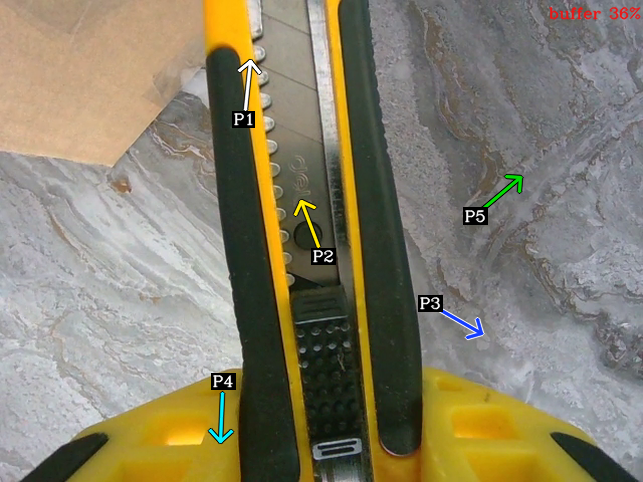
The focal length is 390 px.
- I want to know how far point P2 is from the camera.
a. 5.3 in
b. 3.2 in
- b.
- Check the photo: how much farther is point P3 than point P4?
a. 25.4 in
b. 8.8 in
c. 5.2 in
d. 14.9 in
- b.
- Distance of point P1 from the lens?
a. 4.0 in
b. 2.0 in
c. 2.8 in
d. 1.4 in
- c.
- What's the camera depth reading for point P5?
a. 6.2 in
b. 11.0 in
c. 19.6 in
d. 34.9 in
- b.
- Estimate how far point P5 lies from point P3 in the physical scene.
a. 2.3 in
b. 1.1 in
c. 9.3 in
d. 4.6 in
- d.
